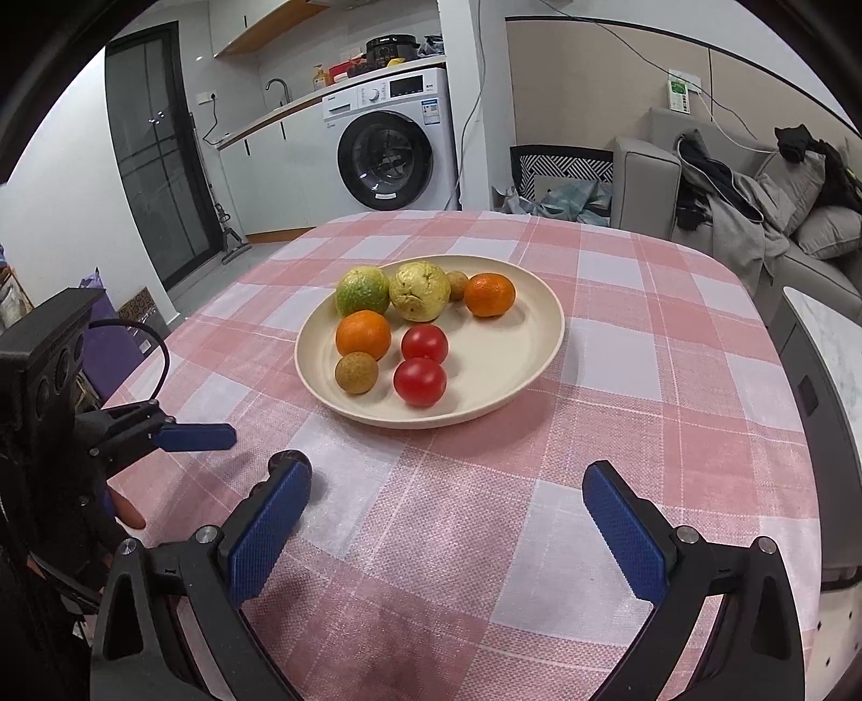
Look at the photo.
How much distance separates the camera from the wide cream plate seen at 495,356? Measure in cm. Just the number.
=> 22.8
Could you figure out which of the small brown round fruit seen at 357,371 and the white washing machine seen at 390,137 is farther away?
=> white washing machine
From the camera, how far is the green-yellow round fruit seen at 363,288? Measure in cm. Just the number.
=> 24.3
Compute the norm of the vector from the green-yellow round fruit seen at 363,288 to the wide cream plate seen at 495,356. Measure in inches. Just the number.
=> 4.4
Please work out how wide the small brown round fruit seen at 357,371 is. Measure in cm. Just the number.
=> 2.8
